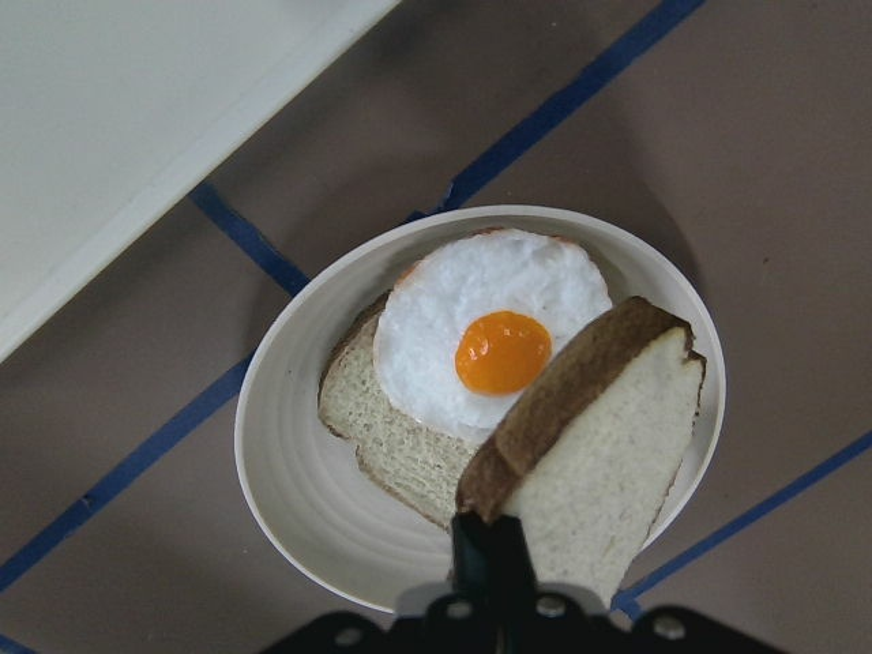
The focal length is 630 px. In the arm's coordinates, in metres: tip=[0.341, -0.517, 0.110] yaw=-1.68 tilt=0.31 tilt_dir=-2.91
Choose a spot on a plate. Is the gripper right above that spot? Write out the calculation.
Plate: at (349, 537)
Where the gripper would land: (444, 388)
Error right in the picture ≈ -0.042 m
Error up in the picture ≈ -0.083 m
Picture right, in the arm's axes = (cos(yaw), sin(yaw)) = (cos(-1.68), sin(-1.68)) = (-0.109, -0.994)
Picture up, in the arm's axes = (-sin(yaw), cos(yaw)) = (0.994, -0.109)
Move = error right · picture right + error up · picture up = -0.042 · (-0.109, -0.994) + (-0.083) · (0.994, -0.109) = (-0.078, 0.051) m
New position = tip + move = (0.341, -0.517) + (-0.078, 0.051) = (0.263, -0.466) m
Length of the move = √((-0.078)² + 0.051²) = 0.093 m
Lined up (within 0.02 m)? 0.093 ≥ 0.02, so no
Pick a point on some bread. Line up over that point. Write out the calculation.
Bread: at (579, 462)
Where the gripper would land: (444, 388)
Error right in the picture ≈ 0.026 m
Error up in the picture ≈ 0.021 m (measured in the arm's xy plane; from this camera angle, the point appears below the landing spot)
Picture right, in the arm's axes = (cos(yaw), sin(yaw)) = (cos(-1.68), sin(-1.68)) = (-0.109, -0.994)
Picture up, in the arm's axes = (-sin(yaw), cos(yaw)) = (0.994, -0.109)
Move = error right · picture right + error up · picture up = 0.026 · (-0.109, -0.994) + 0.021 · (0.994, -0.109) = (0.018, -0.028) m
New position = tip + move = (0.341, -0.517) + (0.018, -0.028) = (0.359, -0.545) m
Length of the move = √(0.018² + (-0.028)²) = 0.033 m
Lined up before the move (within 0.02 m)? 0.033 ≥ 0.02, so no
